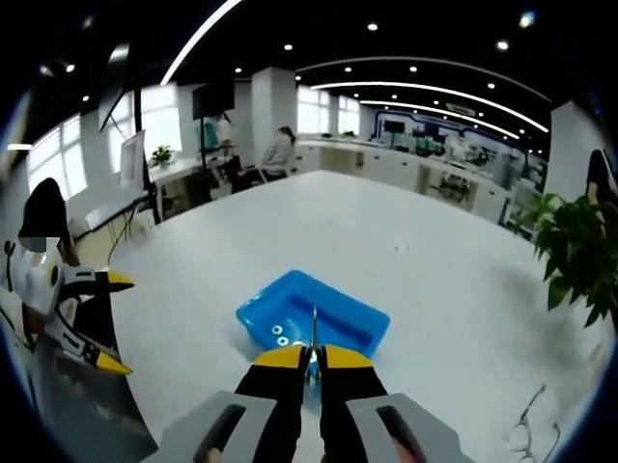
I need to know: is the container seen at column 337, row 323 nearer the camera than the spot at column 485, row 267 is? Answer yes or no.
yes

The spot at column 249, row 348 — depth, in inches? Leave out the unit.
9.9

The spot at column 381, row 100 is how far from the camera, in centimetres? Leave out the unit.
480.1

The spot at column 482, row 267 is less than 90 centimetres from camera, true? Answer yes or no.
yes

